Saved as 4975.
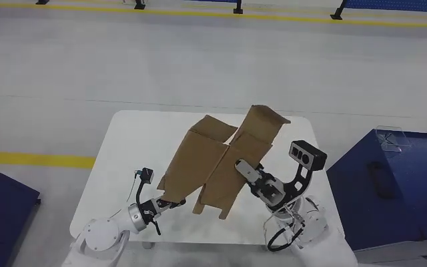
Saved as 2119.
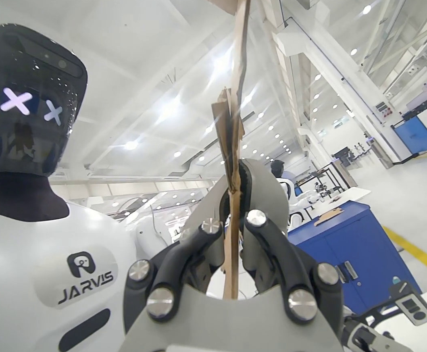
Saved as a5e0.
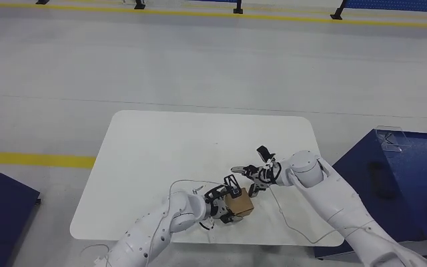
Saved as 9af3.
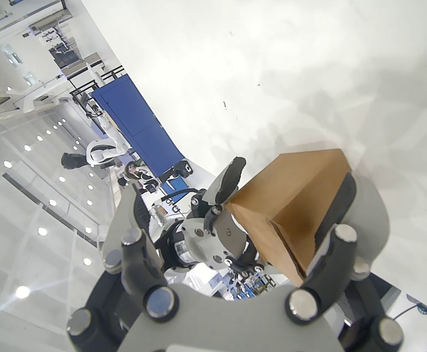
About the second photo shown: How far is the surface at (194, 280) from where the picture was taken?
0.079 metres.
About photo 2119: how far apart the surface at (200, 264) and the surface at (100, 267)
0.245 metres.
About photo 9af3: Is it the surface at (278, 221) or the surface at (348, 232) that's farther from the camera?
The surface at (278, 221).
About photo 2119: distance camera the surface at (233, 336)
0.054 metres.
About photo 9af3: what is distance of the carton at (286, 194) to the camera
0.127 metres.
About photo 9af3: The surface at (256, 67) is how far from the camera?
0.151 metres.
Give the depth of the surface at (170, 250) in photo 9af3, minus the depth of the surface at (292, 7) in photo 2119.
-3.417 metres.
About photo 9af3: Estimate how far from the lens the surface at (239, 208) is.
0.159 metres.
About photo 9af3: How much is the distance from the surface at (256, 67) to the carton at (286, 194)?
0.105 metres.
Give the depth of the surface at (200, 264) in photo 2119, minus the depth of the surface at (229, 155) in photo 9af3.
-0.237 metres.
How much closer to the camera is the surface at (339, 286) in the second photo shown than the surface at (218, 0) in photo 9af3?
0.076 metres.
